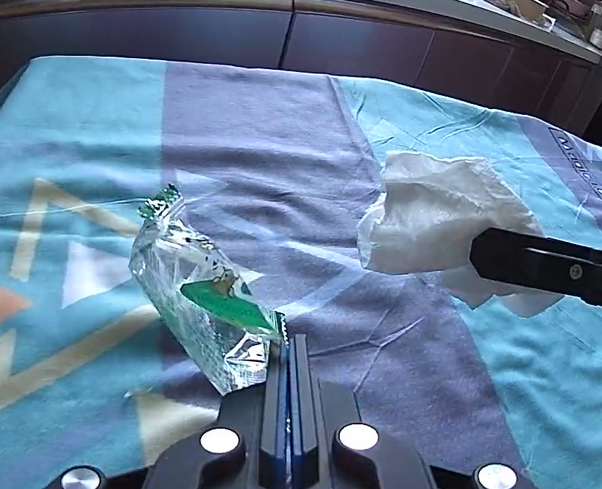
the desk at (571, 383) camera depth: 23.6 centimeters
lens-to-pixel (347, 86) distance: 42.7 centimeters
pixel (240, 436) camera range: 8.1 centimeters
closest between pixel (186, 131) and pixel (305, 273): pixel (305, 273)
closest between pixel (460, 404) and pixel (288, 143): pixel (460, 404)
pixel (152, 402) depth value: 16.7 centimeters
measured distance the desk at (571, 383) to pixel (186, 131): 31.5 centimeters
